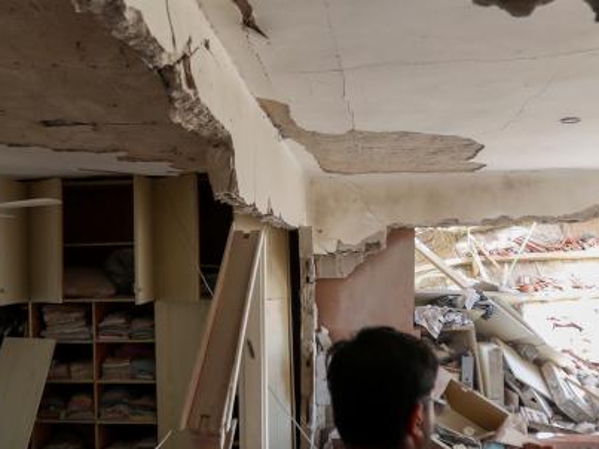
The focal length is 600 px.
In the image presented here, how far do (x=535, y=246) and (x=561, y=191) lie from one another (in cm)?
790

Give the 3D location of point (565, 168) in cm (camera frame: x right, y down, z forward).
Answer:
(228, -47, 505)

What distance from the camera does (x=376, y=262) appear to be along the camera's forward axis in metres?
5.51

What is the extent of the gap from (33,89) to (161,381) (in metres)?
2.98

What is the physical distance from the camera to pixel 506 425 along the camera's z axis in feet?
17.5

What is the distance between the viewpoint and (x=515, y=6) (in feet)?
3.04

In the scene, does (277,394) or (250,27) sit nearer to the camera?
(250,27)

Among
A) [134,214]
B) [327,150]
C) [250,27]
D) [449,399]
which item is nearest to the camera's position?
[250,27]

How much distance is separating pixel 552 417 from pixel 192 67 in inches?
270

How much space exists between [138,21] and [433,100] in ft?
5.68

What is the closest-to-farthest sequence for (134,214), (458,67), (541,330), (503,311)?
(458,67) → (134,214) → (503,311) → (541,330)

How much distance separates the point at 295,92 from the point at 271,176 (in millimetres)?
682

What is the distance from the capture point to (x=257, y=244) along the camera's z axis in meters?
3.15

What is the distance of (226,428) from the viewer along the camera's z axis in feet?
9.22

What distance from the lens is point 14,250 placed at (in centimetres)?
471

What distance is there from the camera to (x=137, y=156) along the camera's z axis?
145 inches

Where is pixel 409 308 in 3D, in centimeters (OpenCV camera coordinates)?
(103, 78, 550)

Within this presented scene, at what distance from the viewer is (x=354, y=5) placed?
177 cm

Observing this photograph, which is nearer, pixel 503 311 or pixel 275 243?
pixel 275 243

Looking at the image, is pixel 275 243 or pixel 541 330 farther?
pixel 541 330

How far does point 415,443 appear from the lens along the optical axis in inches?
42.7

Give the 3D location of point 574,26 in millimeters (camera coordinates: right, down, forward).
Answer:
(899, -645, 1935)

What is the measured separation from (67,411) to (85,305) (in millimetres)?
841
